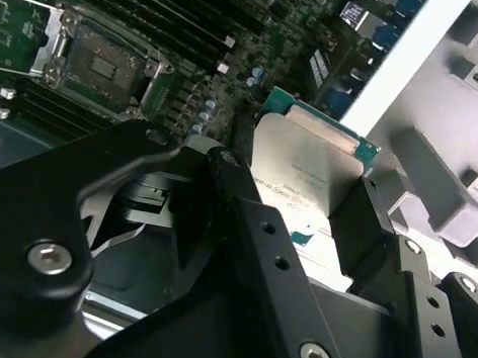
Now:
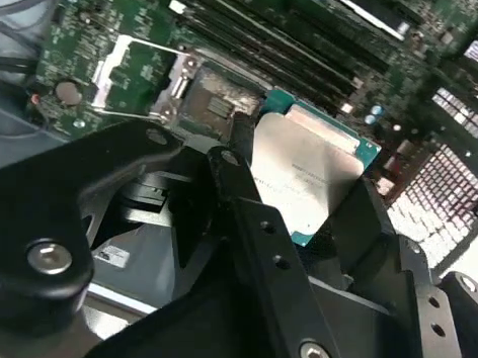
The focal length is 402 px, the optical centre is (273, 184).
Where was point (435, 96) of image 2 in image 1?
[312, 59]
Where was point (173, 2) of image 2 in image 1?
out of view
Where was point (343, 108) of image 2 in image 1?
[219, 68]
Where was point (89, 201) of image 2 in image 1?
on the gripper
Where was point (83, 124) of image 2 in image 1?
out of view
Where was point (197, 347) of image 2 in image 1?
on the gripper
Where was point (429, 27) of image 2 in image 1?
out of view
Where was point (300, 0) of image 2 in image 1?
out of view
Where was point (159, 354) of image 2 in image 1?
on the gripper
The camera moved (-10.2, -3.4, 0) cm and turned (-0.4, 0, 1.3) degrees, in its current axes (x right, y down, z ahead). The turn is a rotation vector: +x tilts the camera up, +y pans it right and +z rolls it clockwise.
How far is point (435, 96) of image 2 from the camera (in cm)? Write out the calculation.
Same point in image 1: (312, 59)
Lens distortion: small
With the camera's turn undone = (312, 59) rotated by (0.4, 0, -1.3) degrees = (309, 55)
Disparity in x = 309 - 435 = -126 px
Pixels from centre = 309 - 273 = 36 px
Depth = (focal length * move right - pixels from centre * move ahead) / disparity = (402 * (-10.2) - 36 * 0) / (-126) = (-4100.4 - 0) / (-126) = -4100.4 / (-126) = 32.5 cm
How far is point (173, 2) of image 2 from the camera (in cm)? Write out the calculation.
Same point in image 1: out of view, so can't triangulate
Estimated depth ≈ 28.4 cm
